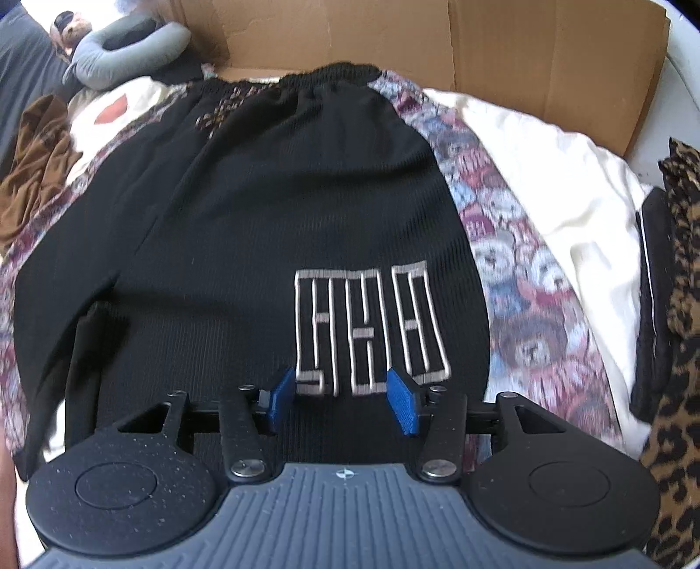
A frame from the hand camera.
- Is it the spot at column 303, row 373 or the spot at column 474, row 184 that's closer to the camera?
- In the depth comparison of the spot at column 303, row 373 and the spot at column 474, row 184, the closer one is the spot at column 303, row 373.
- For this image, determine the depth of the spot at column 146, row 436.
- The spot at column 146, row 436 is at a depth of 57 mm.
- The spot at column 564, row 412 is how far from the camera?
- Looking through the camera, the spot at column 564, row 412 is about 125 mm away.
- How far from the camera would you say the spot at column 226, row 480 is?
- From the viewpoint of this photo, the spot at column 226, row 480 is 51 mm away.
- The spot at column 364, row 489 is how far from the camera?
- The spot at column 364, row 489 sits 50 mm from the camera.
